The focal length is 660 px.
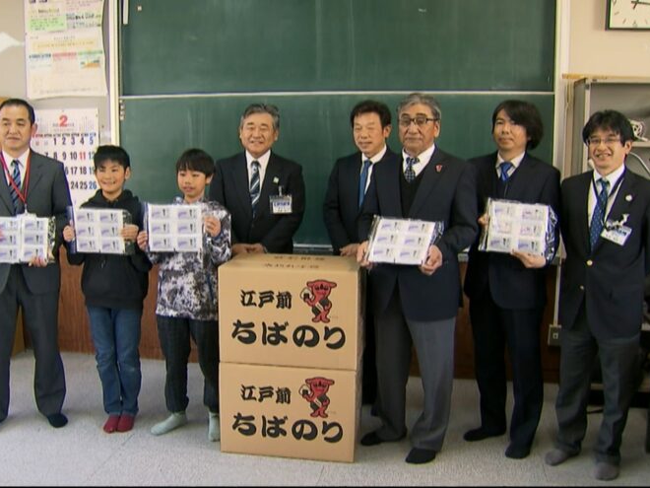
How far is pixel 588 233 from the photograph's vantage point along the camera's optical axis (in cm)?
269

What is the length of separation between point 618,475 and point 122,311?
87.1 inches

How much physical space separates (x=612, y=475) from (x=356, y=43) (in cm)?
246

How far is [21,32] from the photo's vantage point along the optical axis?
4.10 metres

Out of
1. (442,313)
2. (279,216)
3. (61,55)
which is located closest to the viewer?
(442,313)

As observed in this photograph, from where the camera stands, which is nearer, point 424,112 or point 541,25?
point 424,112

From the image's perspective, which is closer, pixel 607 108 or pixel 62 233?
pixel 62 233

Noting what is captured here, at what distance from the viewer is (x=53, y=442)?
2959 millimetres

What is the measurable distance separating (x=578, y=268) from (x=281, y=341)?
4.03ft

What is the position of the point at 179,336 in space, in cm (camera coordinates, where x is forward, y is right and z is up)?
(296, -65, -42)

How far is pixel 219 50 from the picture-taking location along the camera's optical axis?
3.84m

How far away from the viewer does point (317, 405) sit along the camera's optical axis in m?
2.72

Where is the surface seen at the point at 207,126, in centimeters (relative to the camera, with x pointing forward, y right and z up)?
(390, -70, 69)

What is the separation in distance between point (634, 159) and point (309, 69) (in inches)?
71.4

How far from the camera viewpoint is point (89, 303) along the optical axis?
117 inches

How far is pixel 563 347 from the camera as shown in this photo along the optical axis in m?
2.82

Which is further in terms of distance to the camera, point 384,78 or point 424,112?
point 384,78

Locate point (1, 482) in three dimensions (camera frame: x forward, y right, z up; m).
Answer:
(2.57, -1.28, -0.95)

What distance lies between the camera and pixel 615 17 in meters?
3.54

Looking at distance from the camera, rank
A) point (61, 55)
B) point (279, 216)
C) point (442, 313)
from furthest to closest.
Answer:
point (61, 55)
point (279, 216)
point (442, 313)

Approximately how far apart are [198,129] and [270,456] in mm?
1997

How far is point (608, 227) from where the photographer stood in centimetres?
263

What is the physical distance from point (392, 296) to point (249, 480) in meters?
0.94
